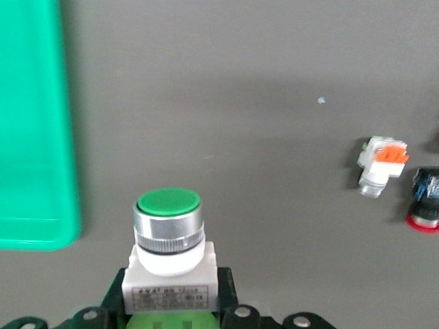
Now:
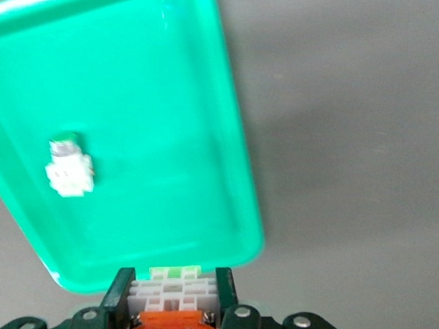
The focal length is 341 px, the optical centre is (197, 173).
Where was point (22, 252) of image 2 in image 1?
out of view
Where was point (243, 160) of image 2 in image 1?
[63, 143]
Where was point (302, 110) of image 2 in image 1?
[136, 113]
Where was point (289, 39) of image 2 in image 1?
[130, 40]
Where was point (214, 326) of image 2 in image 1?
moved
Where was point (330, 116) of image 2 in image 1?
[162, 126]
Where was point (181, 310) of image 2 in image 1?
moved
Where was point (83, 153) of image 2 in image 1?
out of view
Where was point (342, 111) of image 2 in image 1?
[173, 125]
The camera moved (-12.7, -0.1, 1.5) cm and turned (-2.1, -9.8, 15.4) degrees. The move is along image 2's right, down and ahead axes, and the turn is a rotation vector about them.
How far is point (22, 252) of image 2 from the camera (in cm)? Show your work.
Match in image 1: out of view, so can't triangulate
Depth ~ 43.8 cm
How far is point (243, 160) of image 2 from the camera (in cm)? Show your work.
Match in image 1: (63, 143)
Lens distortion: small
Corrected for the turn = (63, 143) rotated by (2.1, 9.8, -15.4) degrees = (121, 160)
Parallax in x = 121 - 243 = -122 px
Pixels from centre = 121 - 197 = -76 px
Depth = (focal length * move right - pixels from centre * move ahead) / parallax = (341 * (-12.7) - (-76) * 1.5) / (-122) = (-4330.7 - (-114)) / (-122) = -4216.7 / (-122) = 34.6 cm
